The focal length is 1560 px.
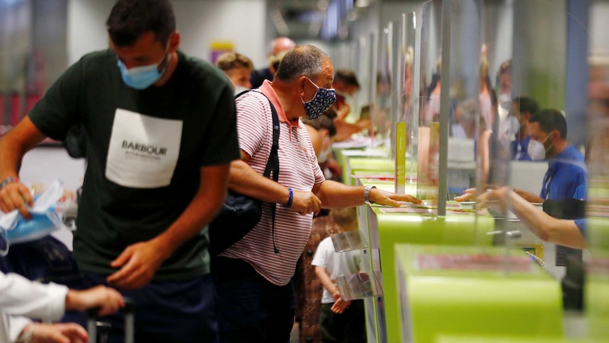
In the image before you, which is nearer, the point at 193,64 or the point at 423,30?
the point at 193,64

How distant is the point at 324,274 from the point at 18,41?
14.8 meters

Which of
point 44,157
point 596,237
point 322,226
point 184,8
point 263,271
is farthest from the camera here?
point 184,8

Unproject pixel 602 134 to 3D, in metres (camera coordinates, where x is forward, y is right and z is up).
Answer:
(3.31, 0.63, 0.08)

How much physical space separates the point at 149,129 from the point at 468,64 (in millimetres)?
6400

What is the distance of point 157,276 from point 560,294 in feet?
3.37

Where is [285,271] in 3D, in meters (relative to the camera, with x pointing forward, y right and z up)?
(5.63, -0.07, -0.36)

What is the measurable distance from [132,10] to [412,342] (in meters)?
1.01

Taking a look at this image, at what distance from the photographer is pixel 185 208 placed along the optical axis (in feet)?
13.1

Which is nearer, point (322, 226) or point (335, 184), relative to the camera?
point (335, 184)

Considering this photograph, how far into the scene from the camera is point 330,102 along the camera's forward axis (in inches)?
234

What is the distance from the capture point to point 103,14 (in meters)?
24.7

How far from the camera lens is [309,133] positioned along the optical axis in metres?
7.47

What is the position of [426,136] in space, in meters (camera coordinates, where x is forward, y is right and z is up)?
(5.97, 0.47, 0.14)

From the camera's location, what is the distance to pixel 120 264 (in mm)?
3803

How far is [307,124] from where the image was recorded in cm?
803

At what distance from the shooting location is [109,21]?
3604 millimetres

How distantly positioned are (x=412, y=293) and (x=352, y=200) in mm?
2559

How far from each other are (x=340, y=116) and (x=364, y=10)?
2601 cm

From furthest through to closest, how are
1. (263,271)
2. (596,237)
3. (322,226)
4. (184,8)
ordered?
(184,8)
(322,226)
(263,271)
(596,237)

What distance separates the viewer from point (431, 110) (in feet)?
19.7

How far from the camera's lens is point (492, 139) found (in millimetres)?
4059

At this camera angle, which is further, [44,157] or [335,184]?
[44,157]
